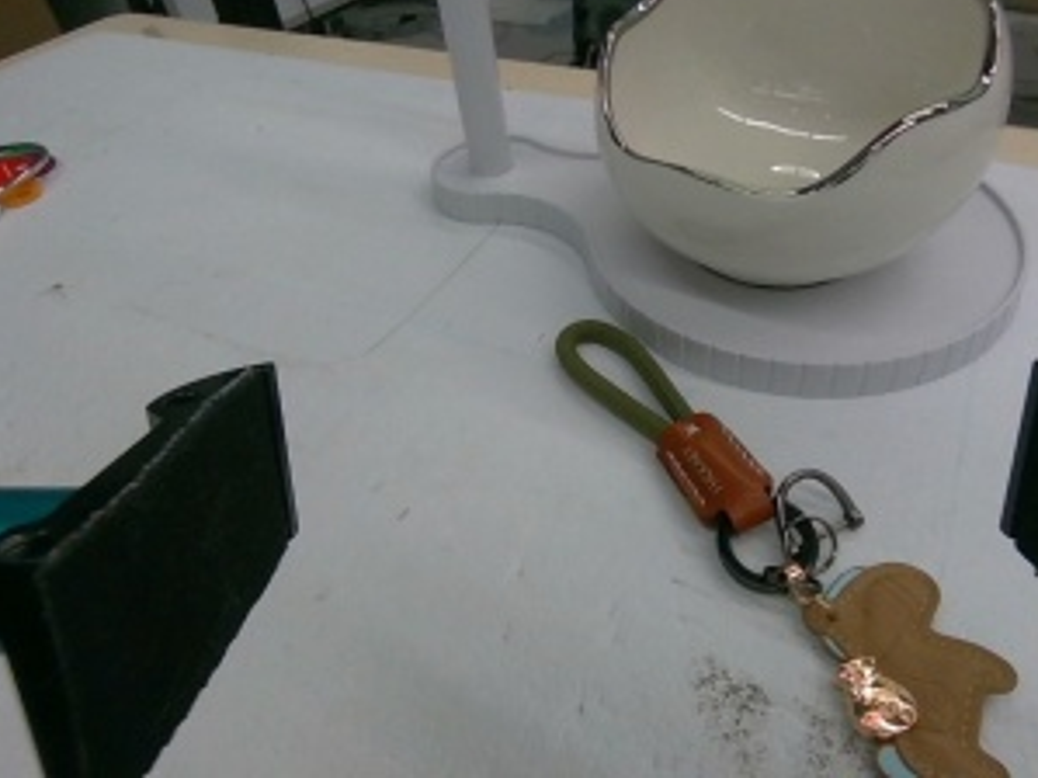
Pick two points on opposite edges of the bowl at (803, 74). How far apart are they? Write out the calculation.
Physical size ≈ 12.4 cm
Opposite edges: (598, 114), (1005, 114)
Size in the image = 1005 − 598 = 407 px
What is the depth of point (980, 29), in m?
0.228
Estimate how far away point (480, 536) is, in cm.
22.4
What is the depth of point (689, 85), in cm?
29.3
